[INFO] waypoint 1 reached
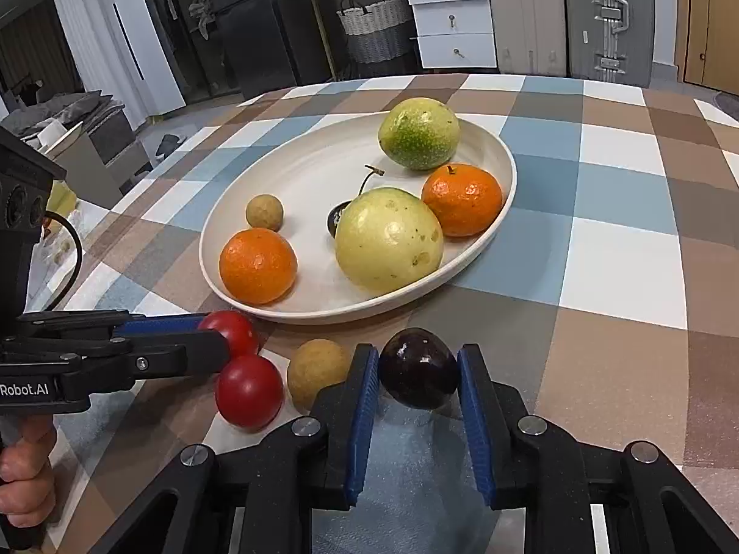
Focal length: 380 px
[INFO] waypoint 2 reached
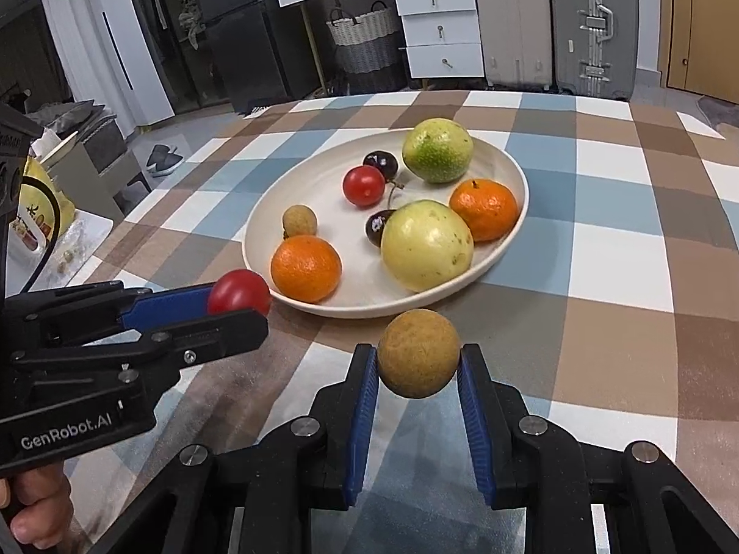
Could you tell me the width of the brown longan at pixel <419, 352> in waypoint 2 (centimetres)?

2.6

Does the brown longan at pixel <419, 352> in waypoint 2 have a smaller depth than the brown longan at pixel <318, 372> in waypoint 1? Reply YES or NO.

YES

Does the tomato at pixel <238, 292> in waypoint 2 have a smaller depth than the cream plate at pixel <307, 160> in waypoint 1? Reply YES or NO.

YES

